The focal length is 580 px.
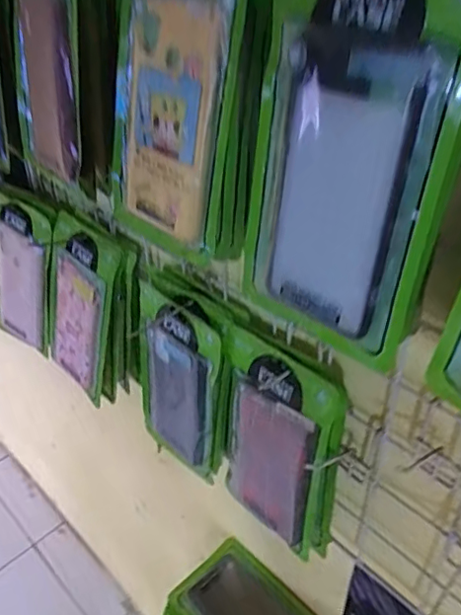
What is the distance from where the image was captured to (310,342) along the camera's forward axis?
47.2 cm

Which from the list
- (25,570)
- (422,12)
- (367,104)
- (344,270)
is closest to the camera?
(422,12)

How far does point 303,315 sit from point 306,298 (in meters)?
0.01

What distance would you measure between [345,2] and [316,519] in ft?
1.39

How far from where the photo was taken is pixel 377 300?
316mm

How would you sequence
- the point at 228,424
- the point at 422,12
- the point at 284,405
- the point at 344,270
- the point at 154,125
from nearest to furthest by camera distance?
1. the point at 422,12
2. the point at 344,270
3. the point at 154,125
4. the point at 284,405
5. the point at 228,424

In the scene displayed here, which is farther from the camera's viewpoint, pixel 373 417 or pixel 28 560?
pixel 28 560

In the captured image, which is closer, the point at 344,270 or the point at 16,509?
the point at 344,270

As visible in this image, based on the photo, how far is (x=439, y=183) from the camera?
0.28 metres

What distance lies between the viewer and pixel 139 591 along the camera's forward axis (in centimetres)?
134.7

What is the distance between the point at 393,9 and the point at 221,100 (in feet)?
0.41

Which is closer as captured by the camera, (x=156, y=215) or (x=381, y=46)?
(x=381, y=46)

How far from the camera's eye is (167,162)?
381 mm

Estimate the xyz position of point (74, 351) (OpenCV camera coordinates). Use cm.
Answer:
(-17.8, 5.0, 65.3)

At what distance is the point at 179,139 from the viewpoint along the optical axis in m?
0.37

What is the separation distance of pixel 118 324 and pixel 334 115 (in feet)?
1.27

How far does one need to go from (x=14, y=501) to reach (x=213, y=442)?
112.7cm

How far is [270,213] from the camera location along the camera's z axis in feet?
1.15

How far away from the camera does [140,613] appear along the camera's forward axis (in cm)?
132.8

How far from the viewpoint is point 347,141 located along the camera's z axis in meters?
0.29

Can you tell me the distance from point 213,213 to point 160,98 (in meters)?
0.08

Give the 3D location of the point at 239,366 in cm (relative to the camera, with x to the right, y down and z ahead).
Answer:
(0.7, 5.0, 48.9)

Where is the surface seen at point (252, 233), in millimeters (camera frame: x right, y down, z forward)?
(14, -47, 367)
